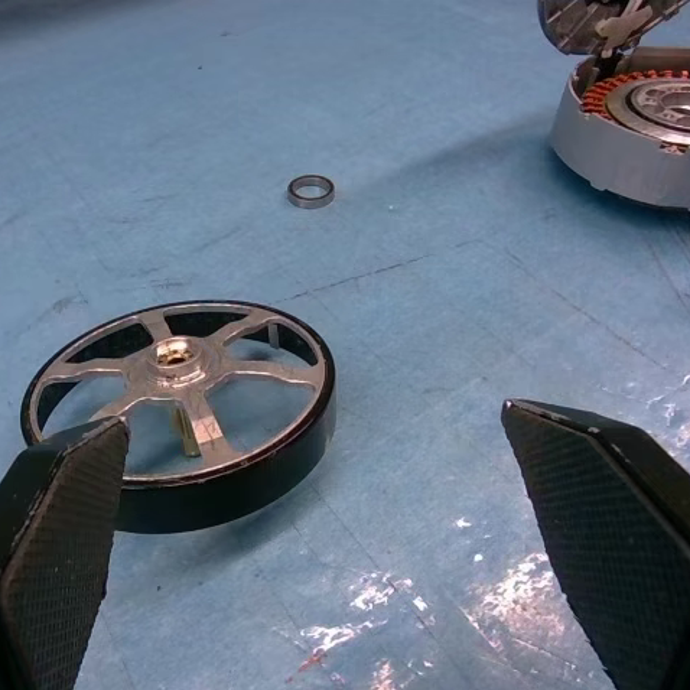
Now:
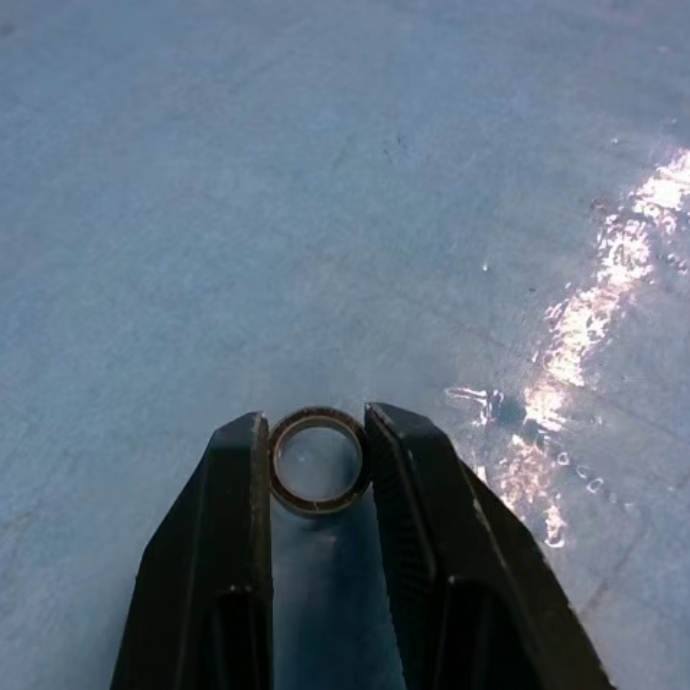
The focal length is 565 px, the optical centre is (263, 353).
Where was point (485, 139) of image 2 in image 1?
[468, 115]
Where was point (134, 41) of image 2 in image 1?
[298, 43]
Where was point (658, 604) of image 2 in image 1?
[440, 277]
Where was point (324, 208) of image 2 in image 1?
[363, 126]
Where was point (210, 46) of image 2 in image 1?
[339, 52]
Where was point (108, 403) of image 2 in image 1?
[224, 172]
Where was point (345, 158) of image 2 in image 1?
[386, 109]
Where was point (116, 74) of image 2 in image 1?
[281, 56]
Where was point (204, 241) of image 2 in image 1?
[296, 128]
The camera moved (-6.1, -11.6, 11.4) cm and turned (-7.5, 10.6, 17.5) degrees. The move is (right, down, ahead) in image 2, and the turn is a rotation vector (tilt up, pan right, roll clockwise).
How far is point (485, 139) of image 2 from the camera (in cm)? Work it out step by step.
Same point in image 1: (468, 115)
Lens distortion: small
With the camera's turn undone = (468, 115) rotated by (7.5, -10.6, -17.5) degrees = (274, -4)
Parallax in x = 274 - 485 = -211 px
Pixels from centre = 274 - 263 = 11 px
Depth = (focal length · move right - pixels from centre · move ahead) / parallax = (565 · (-6.1) - 11 · 11.4) / (-211) = (-3446.5 - 125.4) / (-211) = -3571.9 / (-211) = 16.9 cm
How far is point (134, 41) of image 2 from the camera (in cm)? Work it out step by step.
Same point in image 1: (298, 43)
Lens distortion: too large to triangulate
Depth ≈ 21.3 cm
